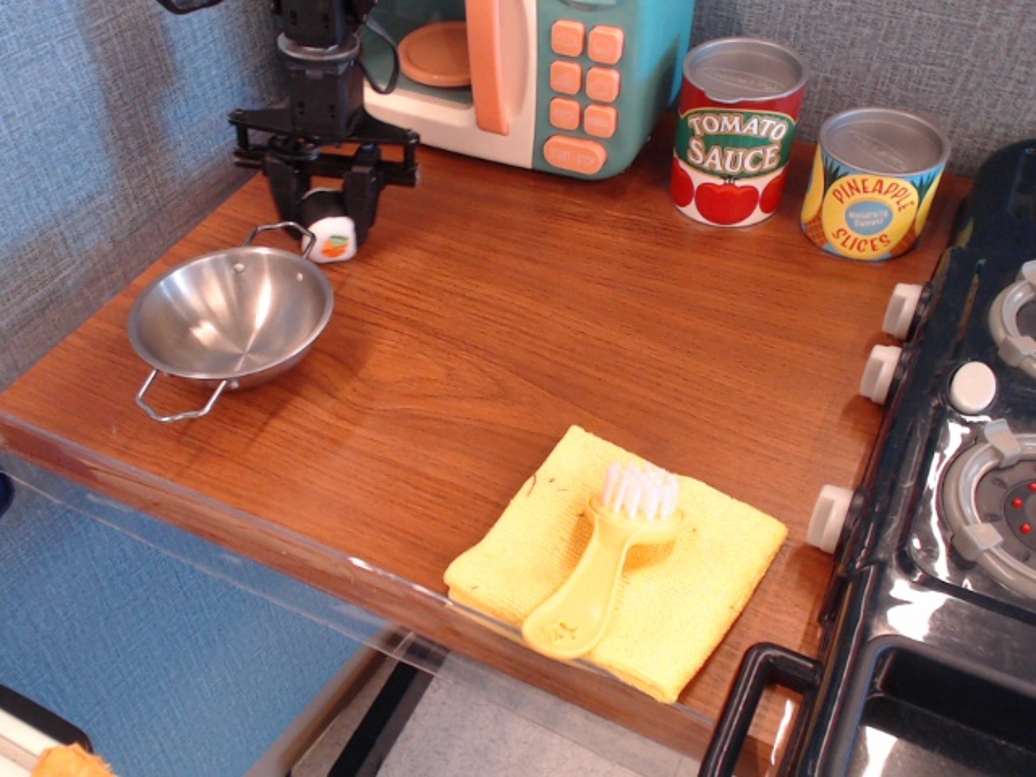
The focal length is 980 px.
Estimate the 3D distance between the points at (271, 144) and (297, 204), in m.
0.04
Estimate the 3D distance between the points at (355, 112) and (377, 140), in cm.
2.6
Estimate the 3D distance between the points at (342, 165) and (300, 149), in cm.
2.6
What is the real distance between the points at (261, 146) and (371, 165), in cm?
6.5
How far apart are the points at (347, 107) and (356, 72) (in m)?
0.03
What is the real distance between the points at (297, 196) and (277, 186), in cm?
1.3
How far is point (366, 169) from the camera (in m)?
0.52
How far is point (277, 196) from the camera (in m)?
0.54
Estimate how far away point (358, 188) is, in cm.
52.6
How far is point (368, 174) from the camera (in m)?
0.52
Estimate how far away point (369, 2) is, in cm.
49.4
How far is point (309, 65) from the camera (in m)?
0.48
